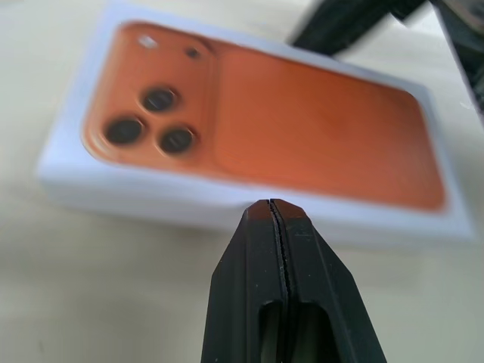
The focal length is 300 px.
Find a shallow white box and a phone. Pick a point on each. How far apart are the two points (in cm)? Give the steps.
Shallow white box: pixel (373, 219), depth ≈ 10.4 cm
Phone: pixel (187, 103), depth ≈ 11.1 cm
Difference in the image plane ≈ 7.9 cm
Depth difference = 11.1 − 10.4 = 0.7 cm
Straight-line distance = √(difference in the image plane² + depth difference²) = √(7.9² + 0.7²) = 7.9 cm
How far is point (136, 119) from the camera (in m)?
0.10
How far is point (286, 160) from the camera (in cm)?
10.8
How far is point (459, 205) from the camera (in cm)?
12.5
